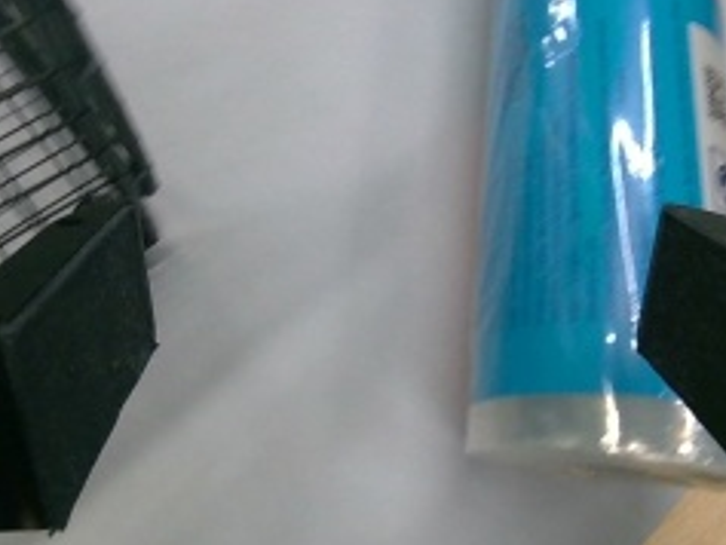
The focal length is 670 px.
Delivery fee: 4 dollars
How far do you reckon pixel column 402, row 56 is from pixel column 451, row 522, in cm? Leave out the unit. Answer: 13.7
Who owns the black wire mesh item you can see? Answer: Can't tell from the photo
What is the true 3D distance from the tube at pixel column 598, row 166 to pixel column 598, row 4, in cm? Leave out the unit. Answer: 4.4
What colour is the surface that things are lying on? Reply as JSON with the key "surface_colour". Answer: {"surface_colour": "light grey"}
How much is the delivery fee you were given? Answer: 4 dollars
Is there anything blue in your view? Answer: Yes, there is a shiny blue object on the right.
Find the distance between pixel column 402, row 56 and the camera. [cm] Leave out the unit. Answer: 20.9
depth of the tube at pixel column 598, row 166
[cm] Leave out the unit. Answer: 14.4
